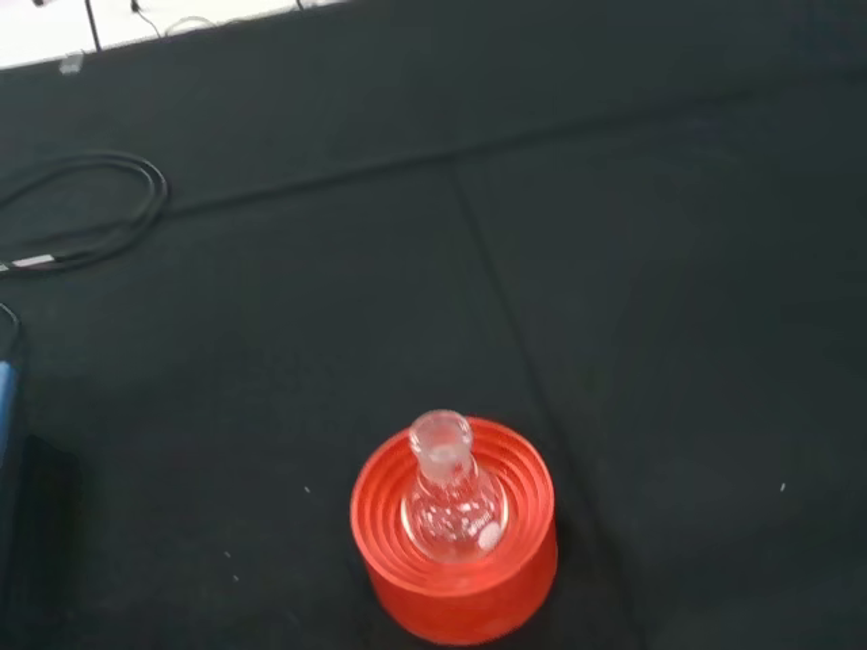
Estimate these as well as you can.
estimated width of the flask: 4.2 cm
point-to-point distance the stand near [457, 580]–the flask near [446, 496]: 3.6 cm
